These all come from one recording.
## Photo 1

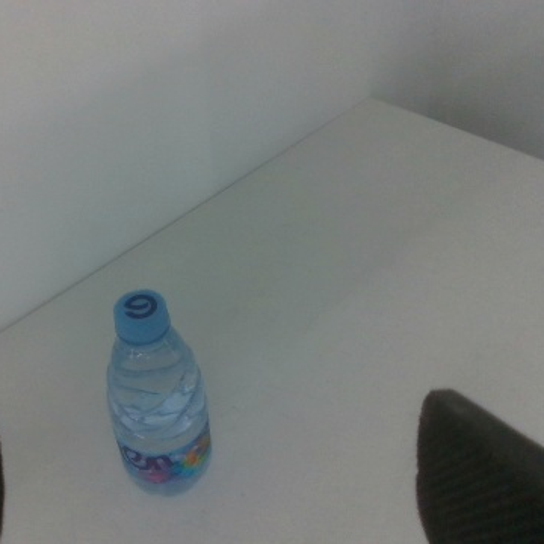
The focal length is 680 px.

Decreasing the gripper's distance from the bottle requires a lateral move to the left.
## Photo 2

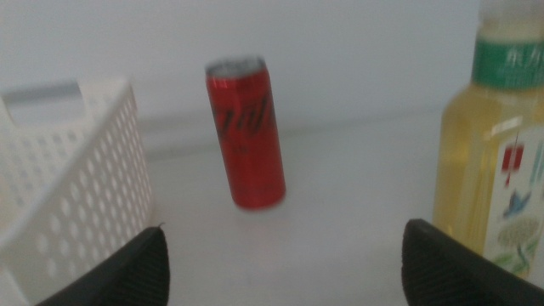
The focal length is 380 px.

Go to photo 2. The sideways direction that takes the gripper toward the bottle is right.
